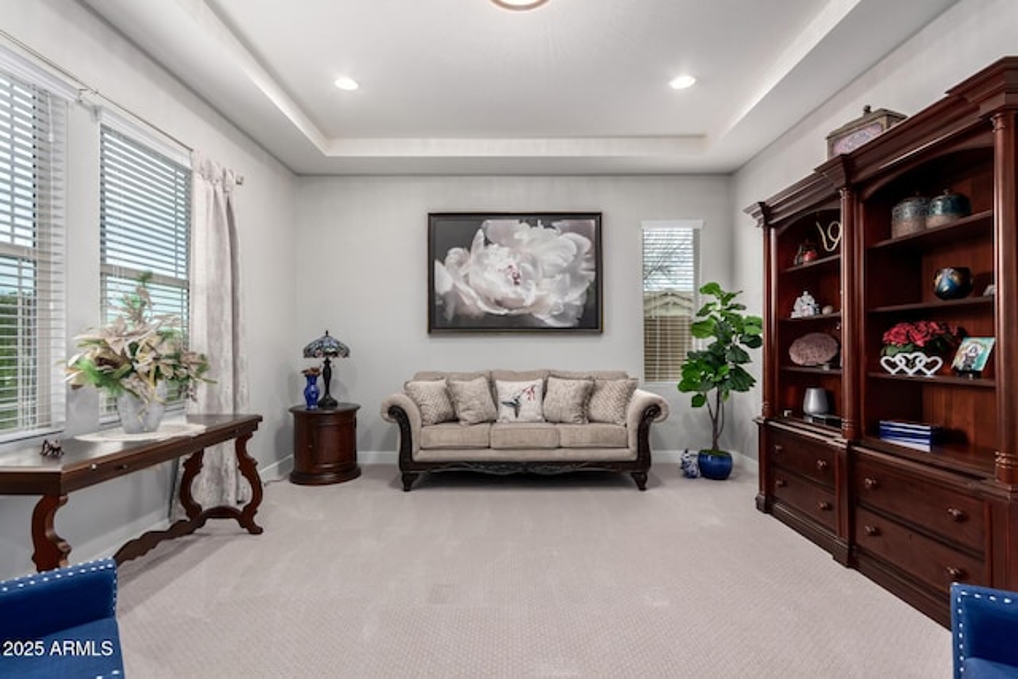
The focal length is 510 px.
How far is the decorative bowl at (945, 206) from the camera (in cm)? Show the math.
Edges: (925, 218), (970, 204)
Actual size ≈ 21.8 cm
Size in the image = √((970 − 925)² + (218 − 204)²) = 47 px
Depth = focal length × actual size / size in the image = 510 × 21.8 / 47 = 236.6 cm
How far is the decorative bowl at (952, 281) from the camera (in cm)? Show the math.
Edges: (933, 284), (972, 284)
Actual size ≈ 17.9 cm
Size in the image = 972 − 933 = 39 px
Depth = focal length × actual size / size in the image = 510 × 17.9 / 39 = 234.1 cm
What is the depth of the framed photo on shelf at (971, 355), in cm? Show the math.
Edges: (952, 368), (995, 338)
Actual size ≈ 23.8 cm
Size in the image = √((995 − 952)² + (368 − 338)²) = 52 px
Depth = focal length × actual size / size in the image = 510 × 23.8 / 52 = 233.4 cm
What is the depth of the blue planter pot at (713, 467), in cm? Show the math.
Edges: (697, 465), (733, 465)
Actual size ≈ 30.9 cm
Size in the image = 733 − 697 = 36 px
Depth = focal length × actual size / size in the image = 510 × 30.9 / 36 = 437.8 cm
